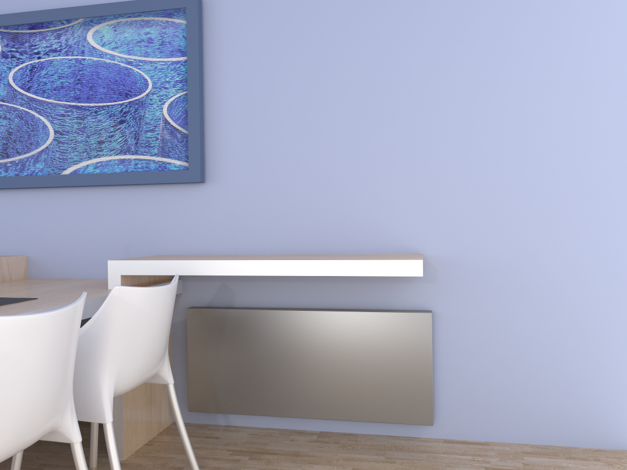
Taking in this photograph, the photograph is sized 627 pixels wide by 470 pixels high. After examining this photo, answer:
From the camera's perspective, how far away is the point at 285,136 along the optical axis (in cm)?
259

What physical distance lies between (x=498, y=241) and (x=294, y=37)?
4.39 ft

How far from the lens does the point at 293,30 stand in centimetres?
258

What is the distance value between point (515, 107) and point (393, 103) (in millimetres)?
535

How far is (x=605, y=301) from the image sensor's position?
2322 millimetres

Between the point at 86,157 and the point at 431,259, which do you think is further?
the point at 86,157

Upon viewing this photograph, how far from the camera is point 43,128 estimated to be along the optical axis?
2.78 metres

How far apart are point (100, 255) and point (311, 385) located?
4.18 ft

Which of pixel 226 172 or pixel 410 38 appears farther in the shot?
pixel 226 172

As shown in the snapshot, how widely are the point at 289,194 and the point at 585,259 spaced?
4.40 ft

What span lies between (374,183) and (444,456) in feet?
4.01

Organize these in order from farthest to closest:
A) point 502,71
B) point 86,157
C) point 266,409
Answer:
point 86,157, point 266,409, point 502,71

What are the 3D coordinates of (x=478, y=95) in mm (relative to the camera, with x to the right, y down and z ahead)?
(734, -622, 2415)

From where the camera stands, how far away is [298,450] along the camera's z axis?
235 cm

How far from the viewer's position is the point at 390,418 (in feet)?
7.98

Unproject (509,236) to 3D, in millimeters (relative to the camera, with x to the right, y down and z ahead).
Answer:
(866, 7, 2395)

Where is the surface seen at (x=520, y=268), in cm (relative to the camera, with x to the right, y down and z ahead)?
(91, 15, 239)

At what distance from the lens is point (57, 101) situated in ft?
9.05

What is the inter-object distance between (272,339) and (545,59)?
174cm

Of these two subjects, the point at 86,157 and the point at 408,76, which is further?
the point at 86,157

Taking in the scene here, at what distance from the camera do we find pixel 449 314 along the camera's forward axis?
2.45m

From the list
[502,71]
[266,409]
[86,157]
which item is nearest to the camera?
[502,71]

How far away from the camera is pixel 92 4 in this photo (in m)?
2.79
